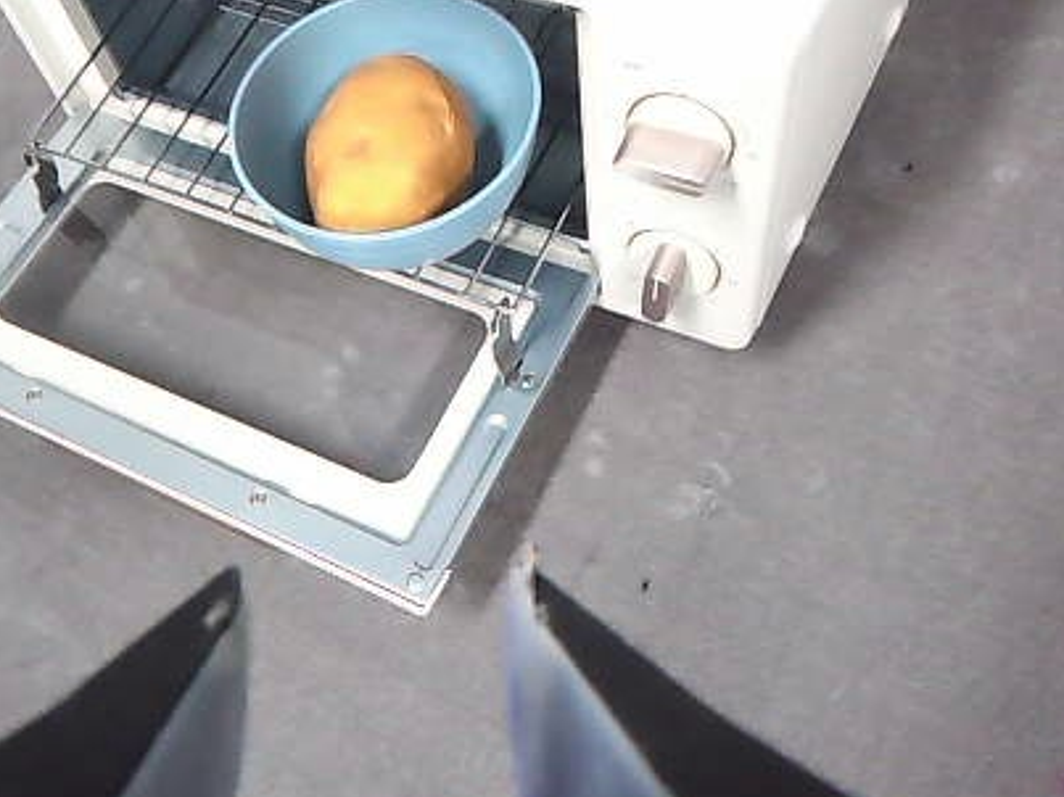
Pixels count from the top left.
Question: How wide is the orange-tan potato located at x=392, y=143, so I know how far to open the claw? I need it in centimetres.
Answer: 6.9

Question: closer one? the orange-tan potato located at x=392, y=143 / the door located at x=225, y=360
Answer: orange-tan potato

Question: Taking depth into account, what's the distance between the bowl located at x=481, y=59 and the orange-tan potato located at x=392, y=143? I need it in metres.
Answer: 0.051

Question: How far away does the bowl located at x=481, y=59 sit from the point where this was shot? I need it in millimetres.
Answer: 465

